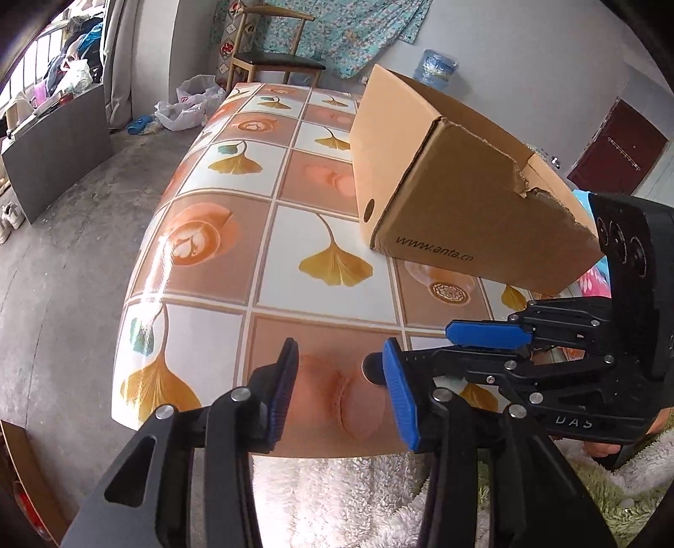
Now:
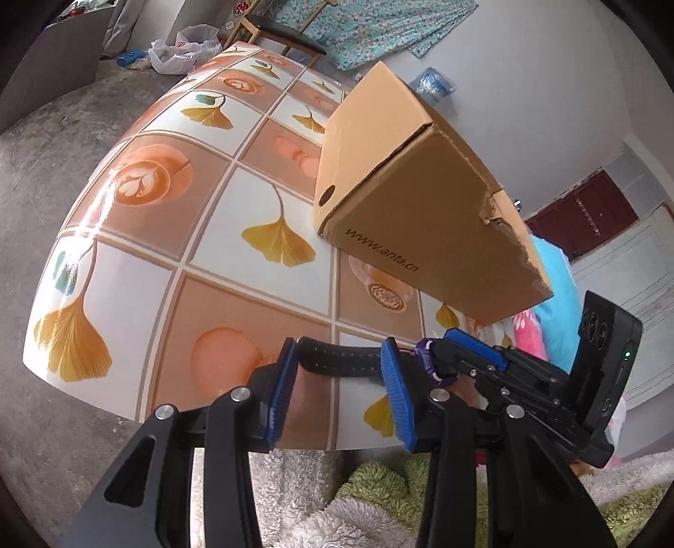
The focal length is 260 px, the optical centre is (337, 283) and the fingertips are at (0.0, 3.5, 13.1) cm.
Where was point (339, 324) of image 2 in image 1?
[408, 329]
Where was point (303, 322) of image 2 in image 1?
[374, 335]
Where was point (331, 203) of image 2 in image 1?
[375, 217]
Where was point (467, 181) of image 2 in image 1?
[493, 161]
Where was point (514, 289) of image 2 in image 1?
[569, 254]
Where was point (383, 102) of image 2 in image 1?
[391, 106]
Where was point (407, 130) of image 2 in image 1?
[421, 131]
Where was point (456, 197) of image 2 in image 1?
[486, 179]
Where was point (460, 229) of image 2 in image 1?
[501, 210]
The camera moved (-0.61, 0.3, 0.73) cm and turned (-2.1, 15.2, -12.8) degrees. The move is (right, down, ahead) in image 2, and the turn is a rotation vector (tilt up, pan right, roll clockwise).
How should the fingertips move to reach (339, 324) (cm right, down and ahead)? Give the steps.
Match in image 1: (408, 329)
Lens distortion: too large to triangulate
Depth by eye ≈ 16.1 cm
Right of the camera = (x − centre x) × depth / focal length = (339 − 337) × 16.1 / 260 = 0.1 cm
Down from the camera = (y − centre y) × depth / focal length = (324 − 283) × 16.1 / 260 = 2.5 cm
Offset = (right, down, depth) − fingertips = (0.1, 2.5, 16.1) − (0.0, 3.5, 13.1) = (0.1, -1.0, 3.0) cm
Would closing now pinch that exact spot? no
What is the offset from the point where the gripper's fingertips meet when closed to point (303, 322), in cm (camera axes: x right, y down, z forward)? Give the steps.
Match in image 1: (374, 335)
Lens distortion: small
With the camera's turn undone = (374, 335) rotated by (2.1, -15.2, 12.8) degrees = (294, 324)
Shift in x = 294 − 303 = -9 px, too small to triangulate
Depth by eye ≈ 14.5 cm
Right of the camera = (x − centre x) × depth / focal length = (303 − 337) × 14.5 / 260 = -1.9 cm
Down from the camera = (y − centre y) × depth / focal length = (322 − 283) × 14.5 / 260 = 2.2 cm
Offset = (right, down, depth) − fingertips = (-1.9, 2.2, 14.5) − (0.0, 3.5, 13.1) = (-1.9, -1.3, 1.4) cm
Would closing now pinch that exact spot? no
